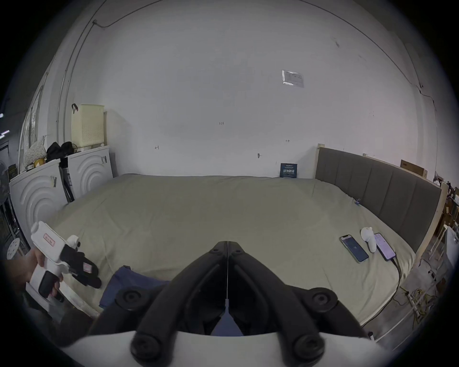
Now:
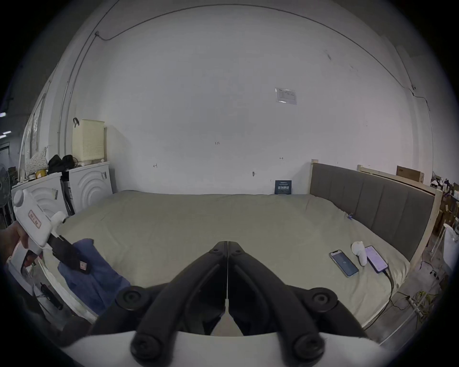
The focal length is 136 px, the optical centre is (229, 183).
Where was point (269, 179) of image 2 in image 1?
[274, 162]
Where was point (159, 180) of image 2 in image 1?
[161, 162]
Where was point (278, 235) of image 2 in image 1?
[286, 217]
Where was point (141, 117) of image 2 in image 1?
[141, 99]
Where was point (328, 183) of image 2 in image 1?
[335, 168]
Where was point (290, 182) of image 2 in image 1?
[295, 166]
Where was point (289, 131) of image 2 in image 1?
[295, 114]
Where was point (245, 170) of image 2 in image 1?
[250, 151]
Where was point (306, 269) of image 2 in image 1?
[317, 254]
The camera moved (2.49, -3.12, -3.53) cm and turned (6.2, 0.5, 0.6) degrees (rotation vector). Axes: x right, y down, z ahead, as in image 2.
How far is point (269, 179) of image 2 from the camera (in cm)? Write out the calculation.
In image 1: (274, 162)
Lens distortion: small
Corrected for the turn = (274, 162) rotated by (-6.2, -0.5, -0.6) degrees = (272, 176)
Shift in x = 272 - 269 = 3 px, too small to triangulate
Estimated depth: about 127.1 cm
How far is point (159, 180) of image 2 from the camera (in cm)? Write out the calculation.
In image 1: (161, 162)
Lens distortion: too large to triangulate
Estimated depth: about 126.9 cm
